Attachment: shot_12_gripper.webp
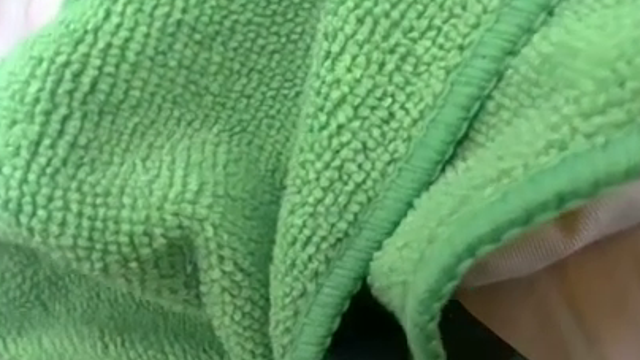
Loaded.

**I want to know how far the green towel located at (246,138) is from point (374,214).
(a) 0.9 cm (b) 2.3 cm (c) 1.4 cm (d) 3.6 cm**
(d) 3.6 cm

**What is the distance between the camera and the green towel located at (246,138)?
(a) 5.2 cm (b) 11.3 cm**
(b) 11.3 cm

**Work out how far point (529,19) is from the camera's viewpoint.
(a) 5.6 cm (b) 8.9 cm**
(b) 8.9 cm

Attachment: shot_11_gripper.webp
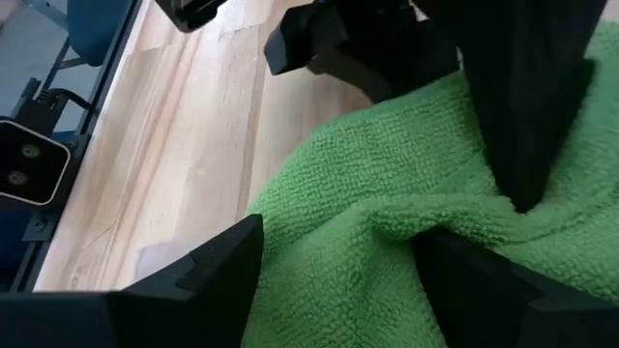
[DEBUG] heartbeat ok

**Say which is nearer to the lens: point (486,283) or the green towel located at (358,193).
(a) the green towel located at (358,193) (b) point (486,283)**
(b) point (486,283)

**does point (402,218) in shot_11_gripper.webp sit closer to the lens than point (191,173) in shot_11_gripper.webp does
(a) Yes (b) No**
(a) Yes

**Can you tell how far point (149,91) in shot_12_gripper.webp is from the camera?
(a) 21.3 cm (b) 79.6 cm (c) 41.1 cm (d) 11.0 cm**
(d) 11.0 cm

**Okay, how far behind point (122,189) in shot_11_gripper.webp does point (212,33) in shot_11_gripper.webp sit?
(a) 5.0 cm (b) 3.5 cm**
(b) 3.5 cm

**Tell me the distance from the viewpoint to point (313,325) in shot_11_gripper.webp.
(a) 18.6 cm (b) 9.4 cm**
(b) 9.4 cm

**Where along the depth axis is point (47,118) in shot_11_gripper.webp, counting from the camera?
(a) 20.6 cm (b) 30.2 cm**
(a) 20.6 cm

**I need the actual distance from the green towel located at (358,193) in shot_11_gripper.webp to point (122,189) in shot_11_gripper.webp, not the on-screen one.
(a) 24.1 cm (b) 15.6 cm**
(b) 15.6 cm

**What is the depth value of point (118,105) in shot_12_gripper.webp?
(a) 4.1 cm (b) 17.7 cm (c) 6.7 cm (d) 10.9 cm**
(d) 10.9 cm

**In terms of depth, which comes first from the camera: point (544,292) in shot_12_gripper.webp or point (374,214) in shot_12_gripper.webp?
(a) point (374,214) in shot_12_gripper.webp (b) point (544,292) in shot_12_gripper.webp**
(a) point (374,214) in shot_12_gripper.webp

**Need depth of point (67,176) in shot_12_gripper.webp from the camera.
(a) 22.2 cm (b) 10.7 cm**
(b) 10.7 cm

